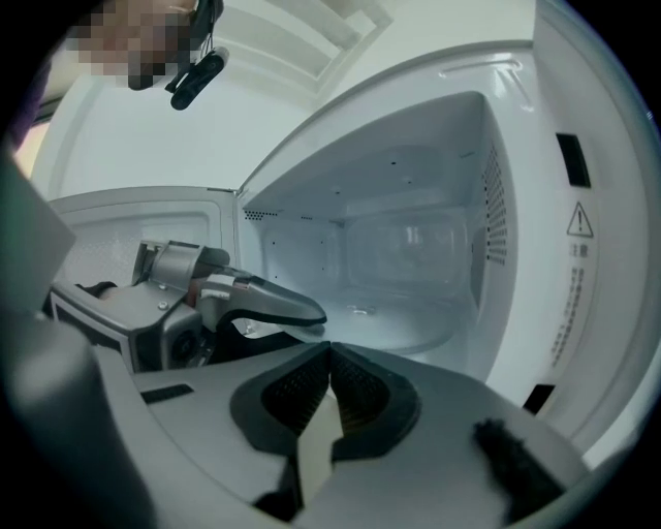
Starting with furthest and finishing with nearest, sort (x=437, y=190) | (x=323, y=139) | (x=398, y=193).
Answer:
(x=398, y=193)
(x=437, y=190)
(x=323, y=139)

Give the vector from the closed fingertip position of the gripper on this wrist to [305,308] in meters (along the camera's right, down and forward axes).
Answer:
(-0.016, -0.016, 0.022)

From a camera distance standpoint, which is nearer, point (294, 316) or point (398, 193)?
point (294, 316)

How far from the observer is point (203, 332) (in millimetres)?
98

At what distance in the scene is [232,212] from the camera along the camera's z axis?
8.20 inches

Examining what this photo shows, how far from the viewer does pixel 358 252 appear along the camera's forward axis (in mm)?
386

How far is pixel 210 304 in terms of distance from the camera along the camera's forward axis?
94mm

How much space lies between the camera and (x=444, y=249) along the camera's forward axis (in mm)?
257

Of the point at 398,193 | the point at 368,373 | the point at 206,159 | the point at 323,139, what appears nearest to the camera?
the point at 368,373

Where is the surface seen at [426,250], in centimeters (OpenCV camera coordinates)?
(18.7, -2.9, 28.3)

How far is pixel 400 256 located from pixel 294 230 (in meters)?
0.227

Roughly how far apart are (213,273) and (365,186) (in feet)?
0.718

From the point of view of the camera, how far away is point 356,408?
0.246 feet

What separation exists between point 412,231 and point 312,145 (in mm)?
266

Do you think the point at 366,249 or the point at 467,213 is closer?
the point at 467,213

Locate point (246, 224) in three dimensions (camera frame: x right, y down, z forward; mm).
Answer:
(-133, -63, 221)

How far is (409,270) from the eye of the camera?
31.2 centimetres

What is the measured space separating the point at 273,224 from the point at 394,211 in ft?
0.774

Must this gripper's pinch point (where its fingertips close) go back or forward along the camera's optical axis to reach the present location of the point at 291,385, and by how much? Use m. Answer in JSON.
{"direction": "back", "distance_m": 0.040}

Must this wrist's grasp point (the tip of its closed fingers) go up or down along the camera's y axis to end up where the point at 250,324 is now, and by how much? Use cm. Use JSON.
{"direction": "down", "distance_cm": 4.8}

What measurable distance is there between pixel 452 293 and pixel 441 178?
21.4cm

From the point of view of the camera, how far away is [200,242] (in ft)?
0.604

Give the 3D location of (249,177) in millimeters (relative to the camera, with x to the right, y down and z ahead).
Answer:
(-111, -117, 178)

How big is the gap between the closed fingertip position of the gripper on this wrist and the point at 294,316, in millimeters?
30

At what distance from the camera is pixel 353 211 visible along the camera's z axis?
12.79 inches

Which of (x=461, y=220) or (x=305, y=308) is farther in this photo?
(x=461, y=220)

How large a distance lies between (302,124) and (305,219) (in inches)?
8.33
